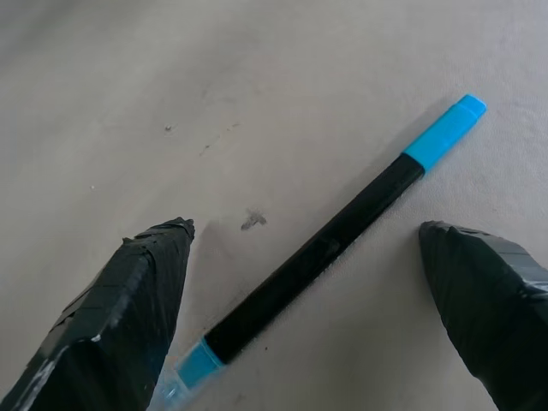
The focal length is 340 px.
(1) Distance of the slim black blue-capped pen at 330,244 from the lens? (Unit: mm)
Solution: 104 millimetres
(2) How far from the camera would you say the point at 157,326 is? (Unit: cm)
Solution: 7.1 centimetres
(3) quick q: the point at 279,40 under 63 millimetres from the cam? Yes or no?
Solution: No
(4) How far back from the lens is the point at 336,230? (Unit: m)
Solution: 0.105 metres
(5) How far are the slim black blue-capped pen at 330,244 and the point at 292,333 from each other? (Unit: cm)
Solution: 2.9 centimetres
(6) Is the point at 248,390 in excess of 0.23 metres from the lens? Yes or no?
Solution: No
